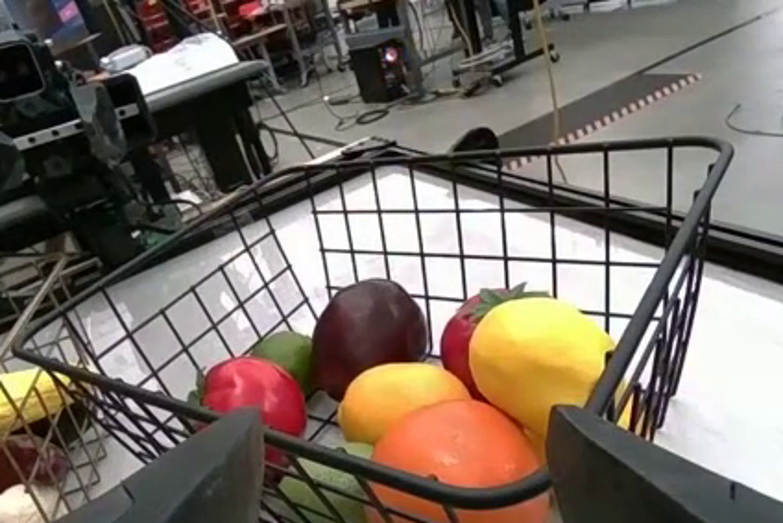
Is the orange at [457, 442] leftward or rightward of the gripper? right
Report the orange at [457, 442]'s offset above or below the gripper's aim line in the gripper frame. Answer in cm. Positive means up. -6.4
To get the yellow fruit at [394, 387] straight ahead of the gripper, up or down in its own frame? down
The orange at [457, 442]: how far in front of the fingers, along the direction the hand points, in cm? 10.3
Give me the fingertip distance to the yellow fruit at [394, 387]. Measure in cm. 19.4
